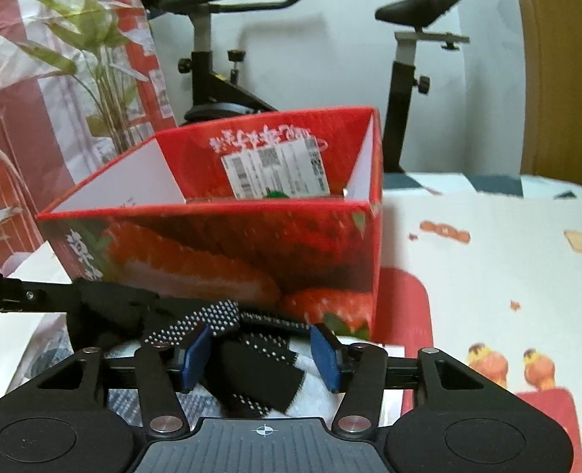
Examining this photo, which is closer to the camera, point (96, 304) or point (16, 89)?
point (96, 304)

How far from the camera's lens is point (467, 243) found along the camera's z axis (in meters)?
0.31

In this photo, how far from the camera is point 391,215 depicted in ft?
1.23

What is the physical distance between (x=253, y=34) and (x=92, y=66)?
66.2cm

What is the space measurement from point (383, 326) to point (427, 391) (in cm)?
18.5

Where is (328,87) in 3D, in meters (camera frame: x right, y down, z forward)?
(0.144, -0.533, 1.057)

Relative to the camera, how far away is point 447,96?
963 mm

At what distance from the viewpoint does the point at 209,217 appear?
17.8cm

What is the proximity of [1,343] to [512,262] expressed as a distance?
61.2cm

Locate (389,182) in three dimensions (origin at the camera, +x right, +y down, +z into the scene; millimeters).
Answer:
(150, -81, 463)

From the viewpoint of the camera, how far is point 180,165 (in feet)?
1.40

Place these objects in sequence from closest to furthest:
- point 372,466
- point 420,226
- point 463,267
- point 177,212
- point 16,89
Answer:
point 372,466, point 177,212, point 463,267, point 420,226, point 16,89

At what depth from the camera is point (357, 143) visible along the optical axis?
0.35 m

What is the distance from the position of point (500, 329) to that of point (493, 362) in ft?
0.11

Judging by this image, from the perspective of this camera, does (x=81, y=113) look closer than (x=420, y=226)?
No

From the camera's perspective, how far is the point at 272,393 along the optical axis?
14.3 centimetres

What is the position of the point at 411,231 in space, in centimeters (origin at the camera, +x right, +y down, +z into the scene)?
(13.5, -0.7, 34.1)

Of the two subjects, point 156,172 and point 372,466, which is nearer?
point 372,466

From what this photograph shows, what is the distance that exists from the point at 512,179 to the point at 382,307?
1.191ft

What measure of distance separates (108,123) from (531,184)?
856 mm

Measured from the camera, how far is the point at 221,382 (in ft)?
0.48

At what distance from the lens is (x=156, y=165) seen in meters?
0.41

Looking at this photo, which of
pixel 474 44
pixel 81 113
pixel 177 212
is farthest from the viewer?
pixel 474 44
